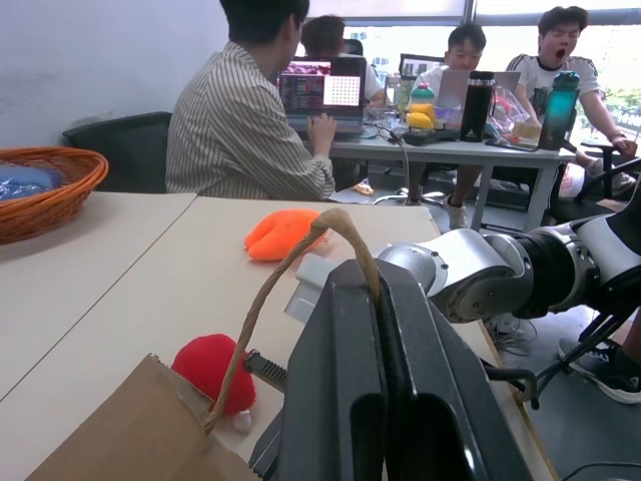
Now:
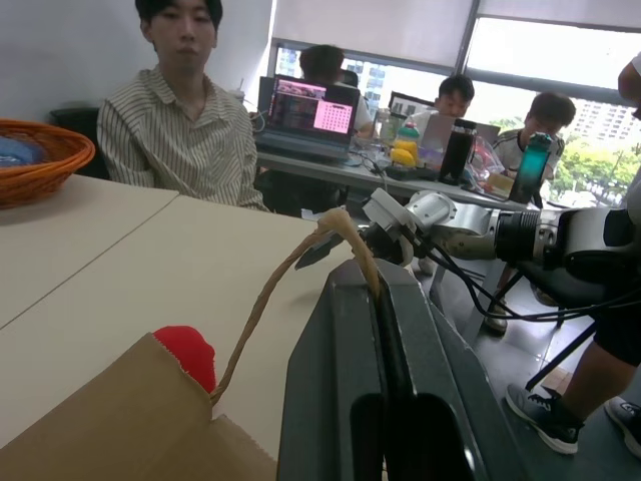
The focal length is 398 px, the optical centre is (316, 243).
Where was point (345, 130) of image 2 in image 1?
[356, 102]
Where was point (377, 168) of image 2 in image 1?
[394, 137]
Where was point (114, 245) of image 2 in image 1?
[140, 258]
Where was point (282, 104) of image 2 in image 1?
[288, 86]
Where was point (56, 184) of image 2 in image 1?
[77, 205]
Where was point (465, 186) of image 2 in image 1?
[489, 141]
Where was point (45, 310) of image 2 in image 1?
[82, 334]
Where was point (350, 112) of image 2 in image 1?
[358, 83]
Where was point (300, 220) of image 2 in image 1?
[320, 204]
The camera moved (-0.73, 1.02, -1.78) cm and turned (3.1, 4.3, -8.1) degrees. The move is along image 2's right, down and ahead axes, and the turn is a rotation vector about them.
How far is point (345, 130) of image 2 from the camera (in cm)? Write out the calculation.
Match in image 1: (356, 102)
Lens distortion: small
With the camera's turn undone = (356, 102) rotated by (-3.1, -4.3, 8.1) degrees = (343, 131)
Parallax in x = 343 - 345 = -2 px, too small to triangulate
Estimated depth ~ 134.2 cm
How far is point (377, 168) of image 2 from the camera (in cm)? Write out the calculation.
Match in image 1: (394, 137)
Lens distortion: small
With the camera's turn undone = (394, 137) rotated by (-3.1, -4.3, 8.1) degrees = (375, 171)
Parallax in y = 171 - 168 = 3 px, too small to triangulate
Estimated depth ~ 125.1 cm
